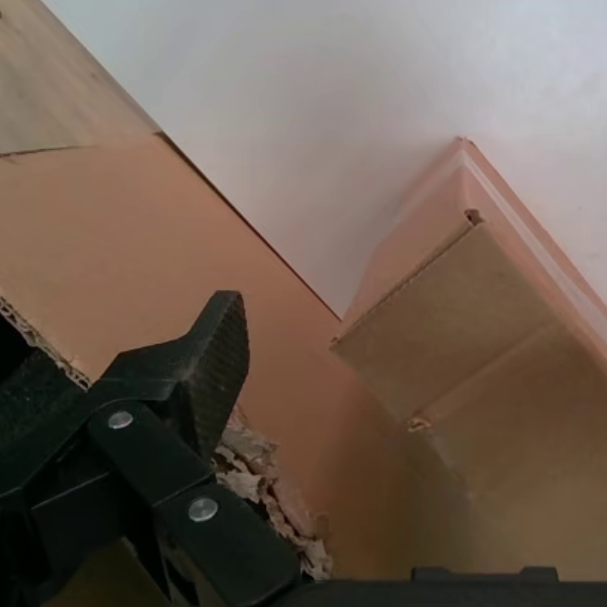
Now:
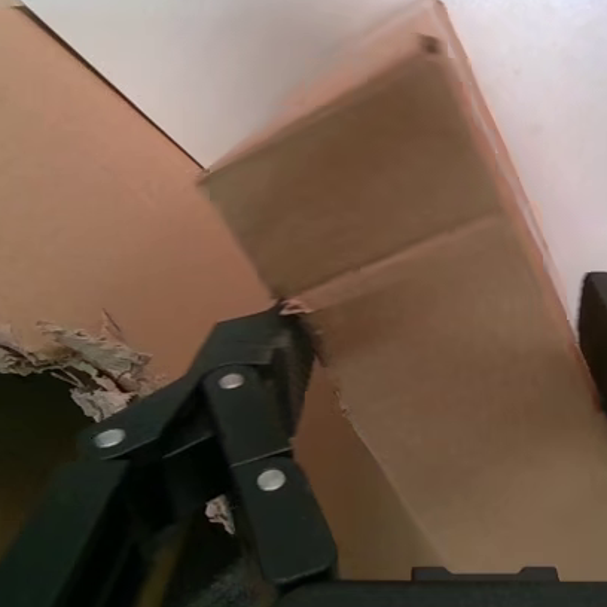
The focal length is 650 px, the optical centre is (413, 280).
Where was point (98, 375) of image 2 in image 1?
[234, 458]
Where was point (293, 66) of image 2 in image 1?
[385, 191]
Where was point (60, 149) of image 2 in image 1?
[195, 258]
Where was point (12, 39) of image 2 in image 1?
[158, 162]
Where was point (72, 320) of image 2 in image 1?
hidden
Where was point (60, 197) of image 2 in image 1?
[198, 300]
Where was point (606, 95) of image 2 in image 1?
out of view
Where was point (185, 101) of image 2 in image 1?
[288, 217]
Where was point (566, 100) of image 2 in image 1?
out of view
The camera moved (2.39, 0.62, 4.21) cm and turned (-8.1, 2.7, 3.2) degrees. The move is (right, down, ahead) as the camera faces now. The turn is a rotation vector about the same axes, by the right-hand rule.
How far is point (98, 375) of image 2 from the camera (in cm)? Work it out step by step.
In image 1: (234, 458)
Lens distortion: small
Corrected for the turn = (234, 458) rotated by (8.1, -2.7, -3.2) degrees = (214, 374)
Shift in x = 214 - 98 = 116 px
Pixels from centre = 214 - 413 = -199 px
Depth = (focal length * move right - pixels from centre * move ahead) / shift = (650 * 2.39 - (-199) * 4.21) / 116 = (1553.5 - (-837.79)) / 116 = 2391.29 / 116 = 20.6 cm
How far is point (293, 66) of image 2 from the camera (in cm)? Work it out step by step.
In image 1: (385, 191)
Lens distortion: small
Corrected for the turn = (385, 191) rotated by (8.1, -2.7, -3.2) degrees = (345, 97)
Shift in x = 345 - 293 = 52 px
Pixels from centre = 345 - 413 = -68 px
Depth = (focal length * move right - pixels from centre * move ahead) / shift = (650 * 2.39 - (-68) * 4.21) / 52 = (1553.5 - (-286.28)) / 52 = 1839.78 / 52 = 35.4 cm
